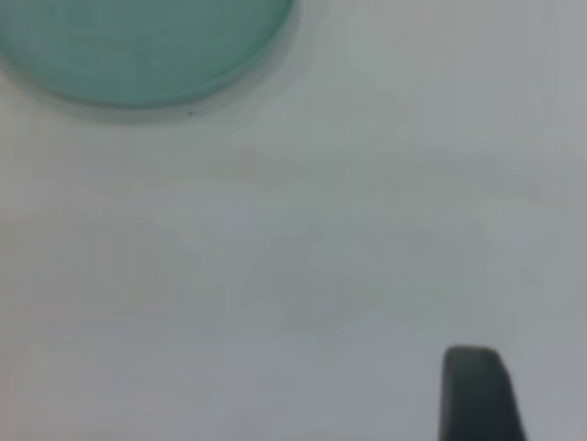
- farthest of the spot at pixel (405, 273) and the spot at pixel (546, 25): The spot at pixel (546, 25).
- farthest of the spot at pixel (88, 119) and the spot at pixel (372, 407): The spot at pixel (88, 119).
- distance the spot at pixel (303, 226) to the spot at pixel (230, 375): 9.5 centimetres.
